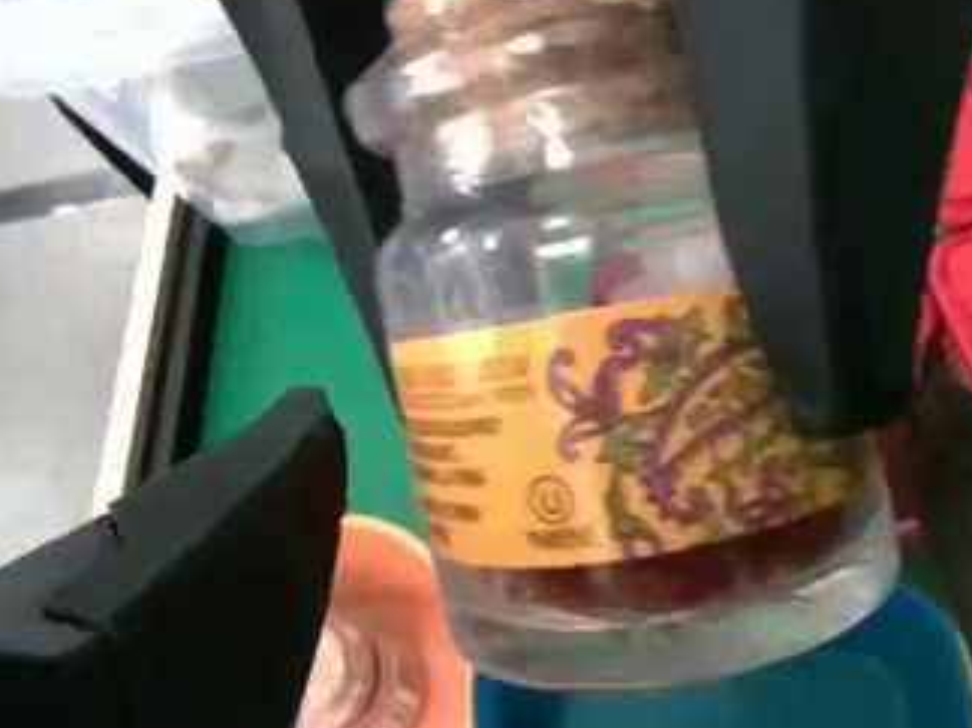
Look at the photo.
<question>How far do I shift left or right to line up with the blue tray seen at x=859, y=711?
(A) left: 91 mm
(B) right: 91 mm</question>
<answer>(B)</answer>
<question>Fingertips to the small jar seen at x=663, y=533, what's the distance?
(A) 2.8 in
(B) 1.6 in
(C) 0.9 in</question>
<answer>(C)</answer>
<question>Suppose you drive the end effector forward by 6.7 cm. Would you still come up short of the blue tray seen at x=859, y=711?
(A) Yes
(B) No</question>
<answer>(A)</answer>
